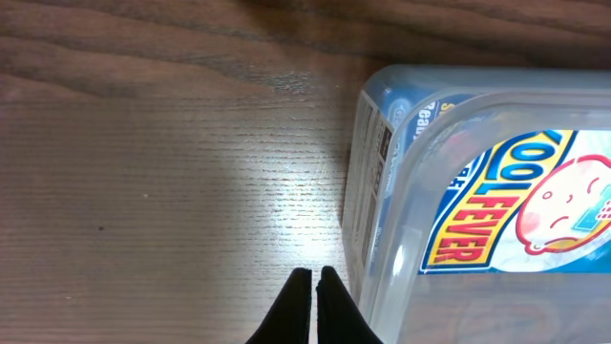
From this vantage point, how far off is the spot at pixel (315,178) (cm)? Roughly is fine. 17 cm.
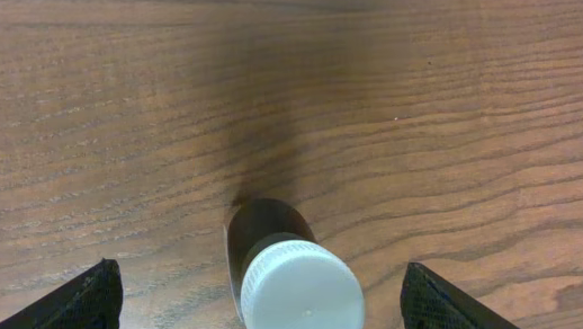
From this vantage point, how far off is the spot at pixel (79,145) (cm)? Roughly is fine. 18 cm.
